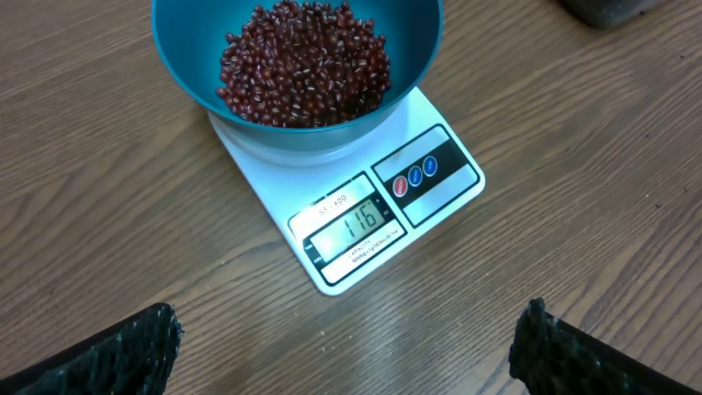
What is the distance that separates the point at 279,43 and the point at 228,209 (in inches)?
4.95

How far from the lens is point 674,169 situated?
30.3 centimetres

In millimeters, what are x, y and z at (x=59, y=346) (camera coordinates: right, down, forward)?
(-195, 98, 235)

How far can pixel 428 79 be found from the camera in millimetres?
315

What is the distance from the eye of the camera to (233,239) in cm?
26.3

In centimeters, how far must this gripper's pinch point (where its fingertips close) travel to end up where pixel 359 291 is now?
16.5

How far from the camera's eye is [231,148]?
0.261 m

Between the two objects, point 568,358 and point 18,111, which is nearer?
point 568,358

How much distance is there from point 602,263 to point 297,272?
0.770 ft

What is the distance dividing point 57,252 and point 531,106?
15.49 inches

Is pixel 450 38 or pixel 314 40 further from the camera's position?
pixel 450 38

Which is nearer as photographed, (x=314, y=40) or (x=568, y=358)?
(x=568, y=358)

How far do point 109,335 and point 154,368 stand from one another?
1.8 centimetres

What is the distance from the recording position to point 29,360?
0.232m

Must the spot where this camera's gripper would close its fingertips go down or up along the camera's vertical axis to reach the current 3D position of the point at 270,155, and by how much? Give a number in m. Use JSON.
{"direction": "up", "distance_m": 0.063}

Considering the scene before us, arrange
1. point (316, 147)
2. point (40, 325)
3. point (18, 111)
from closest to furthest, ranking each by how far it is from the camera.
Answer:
point (316, 147) → point (40, 325) → point (18, 111)

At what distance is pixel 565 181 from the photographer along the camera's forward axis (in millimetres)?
293

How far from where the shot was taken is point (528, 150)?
0.300m

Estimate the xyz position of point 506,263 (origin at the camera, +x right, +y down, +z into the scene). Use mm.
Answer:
(117, 49, 270)

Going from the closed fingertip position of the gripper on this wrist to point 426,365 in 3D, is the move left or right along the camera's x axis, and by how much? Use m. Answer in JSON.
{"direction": "right", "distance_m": 0.052}

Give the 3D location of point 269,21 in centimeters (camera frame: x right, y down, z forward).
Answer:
(-6.2, -13.1, 26.2)

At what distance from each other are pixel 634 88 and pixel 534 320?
0.346 meters

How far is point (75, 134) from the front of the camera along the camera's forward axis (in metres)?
0.281

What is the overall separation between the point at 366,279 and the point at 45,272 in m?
0.227

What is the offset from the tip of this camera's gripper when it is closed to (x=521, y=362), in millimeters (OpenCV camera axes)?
(48, 11, 2)

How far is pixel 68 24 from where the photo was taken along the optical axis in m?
0.312

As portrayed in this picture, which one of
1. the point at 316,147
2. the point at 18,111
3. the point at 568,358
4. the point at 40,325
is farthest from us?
the point at 18,111
